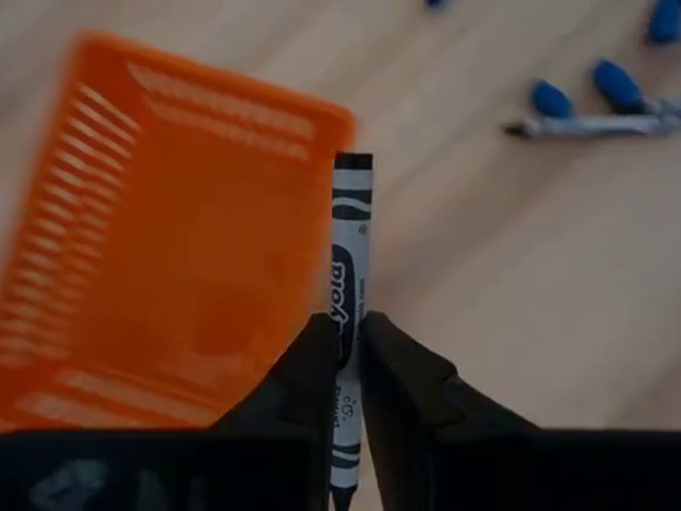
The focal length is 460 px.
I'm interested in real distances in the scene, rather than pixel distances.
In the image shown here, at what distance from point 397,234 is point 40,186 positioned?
15.6 centimetres

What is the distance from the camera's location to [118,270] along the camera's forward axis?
21.3 centimetres

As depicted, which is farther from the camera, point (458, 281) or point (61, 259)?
point (458, 281)

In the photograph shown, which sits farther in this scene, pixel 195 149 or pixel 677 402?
pixel 677 402

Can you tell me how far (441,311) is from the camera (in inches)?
9.13

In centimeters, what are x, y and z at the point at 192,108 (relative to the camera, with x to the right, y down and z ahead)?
(-6.5, -6.4, 19.8)

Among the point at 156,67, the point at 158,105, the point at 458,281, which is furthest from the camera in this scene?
the point at 458,281

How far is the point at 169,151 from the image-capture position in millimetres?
216

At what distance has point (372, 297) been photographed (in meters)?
0.229

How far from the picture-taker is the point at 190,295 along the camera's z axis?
217 millimetres

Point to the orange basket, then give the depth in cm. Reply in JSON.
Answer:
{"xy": [161, 242], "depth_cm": 21.6}

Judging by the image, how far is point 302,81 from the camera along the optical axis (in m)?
0.229

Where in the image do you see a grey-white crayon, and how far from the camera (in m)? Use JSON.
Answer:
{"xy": [349, 263], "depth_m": 0.095}

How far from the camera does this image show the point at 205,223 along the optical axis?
0.219m

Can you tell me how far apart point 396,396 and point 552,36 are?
0.776ft

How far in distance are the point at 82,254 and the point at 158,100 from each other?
0.252 feet

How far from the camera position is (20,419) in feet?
0.535

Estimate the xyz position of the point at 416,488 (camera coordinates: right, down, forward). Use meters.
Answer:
(0.011, 0.034, 0.068)

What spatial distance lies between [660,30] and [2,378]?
341mm
